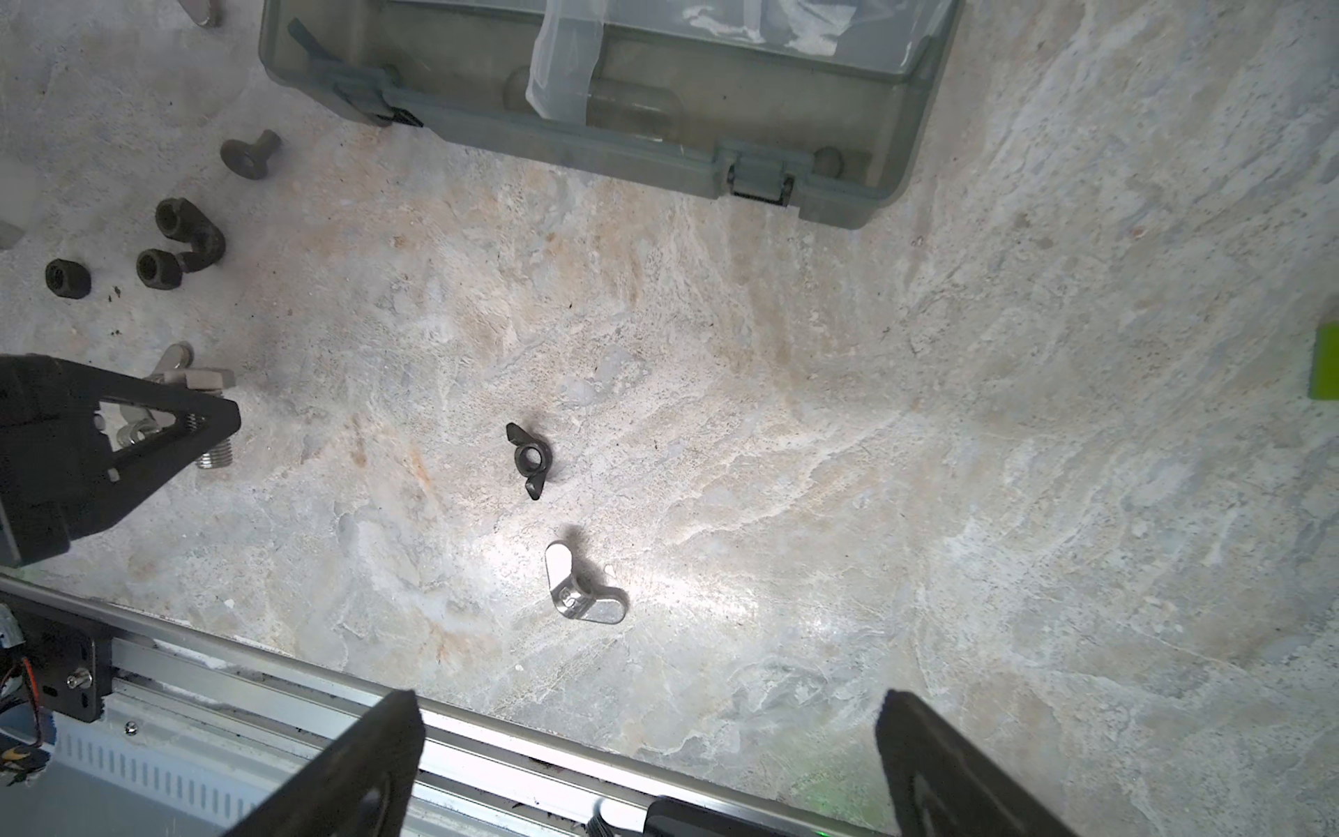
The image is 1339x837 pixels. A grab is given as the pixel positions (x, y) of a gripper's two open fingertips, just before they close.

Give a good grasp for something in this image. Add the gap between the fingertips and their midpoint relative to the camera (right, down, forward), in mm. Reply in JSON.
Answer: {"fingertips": [[526, 528], [538, 384]], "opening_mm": 76, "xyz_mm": [-64, 4, 261]}

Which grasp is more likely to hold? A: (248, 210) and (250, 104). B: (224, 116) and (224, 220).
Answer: A

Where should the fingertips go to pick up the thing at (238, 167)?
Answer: [[226, 130], [282, 185]]

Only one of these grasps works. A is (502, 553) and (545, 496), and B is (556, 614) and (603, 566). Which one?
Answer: B

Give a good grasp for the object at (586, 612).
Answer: [[541, 616], [619, 558]]

